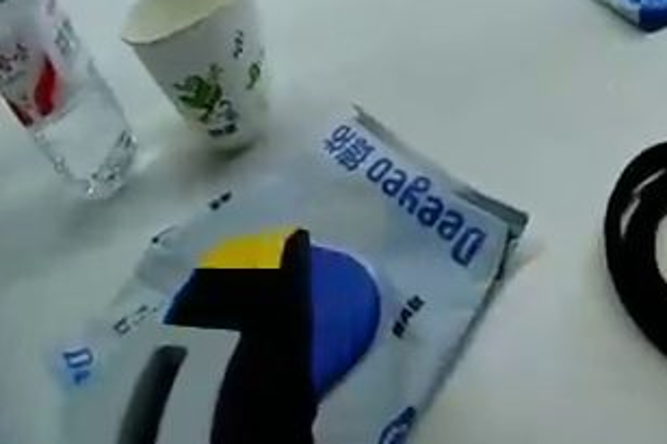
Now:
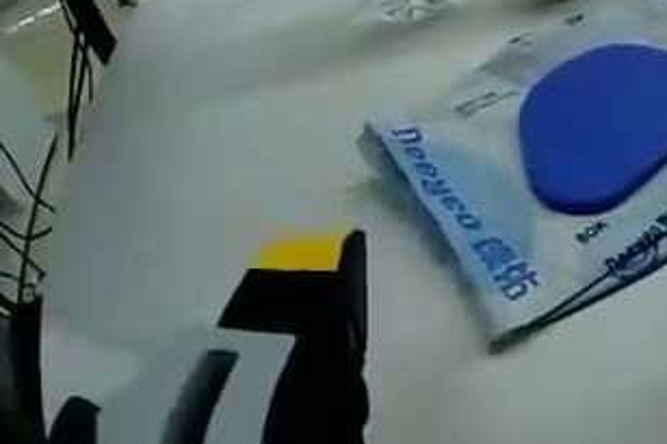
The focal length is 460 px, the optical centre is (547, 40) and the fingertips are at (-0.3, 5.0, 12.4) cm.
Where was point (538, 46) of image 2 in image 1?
[178, 244]
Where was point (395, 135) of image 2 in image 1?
[66, 359]
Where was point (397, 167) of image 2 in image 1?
[69, 399]
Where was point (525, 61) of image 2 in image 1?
[168, 265]
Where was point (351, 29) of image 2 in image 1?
[65, 206]
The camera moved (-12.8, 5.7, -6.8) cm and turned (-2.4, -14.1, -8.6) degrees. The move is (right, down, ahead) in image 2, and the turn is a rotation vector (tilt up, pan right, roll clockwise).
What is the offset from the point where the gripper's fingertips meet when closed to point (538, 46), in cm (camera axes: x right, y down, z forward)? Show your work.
In image 1: (178, 244)
Lens distortion: too large to triangulate
Depth by eye ≈ 24.2 cm
Right of the camera = (x − centre x) × depth / focal length = (538 − 547) × 24.2 / 460 = -0.5 cm
Down from the camera = (y − centre y) × depth / focal length = (46 − 40) × 24.2 / 460 = 0.3 cm
From the fingertips = (right, down, depth) − fingertips = (-0.5, 0.3, 24.2) − (-0.3, 5.0, 12.4) = (-0.2, -4.7, 11.8) cm
Would closing now pinch that exact spot? no
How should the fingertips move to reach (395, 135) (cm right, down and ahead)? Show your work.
In image 1: (66, 359)
Lens distortion: too large to triangulate
Depth by eye ≈ 18.4 cm
Right of the camera ≈ -6.5 cm
Down from the camera ≈ 4.0 cm
From the fingertips = (right, down, depth) − fingertips = (-6.5, 4.0, 18.4) − (-0.3, 5.0, 12.4) = (-6.2, -1.0, 6.0) cm
Would closing now pinch that exact spot? no
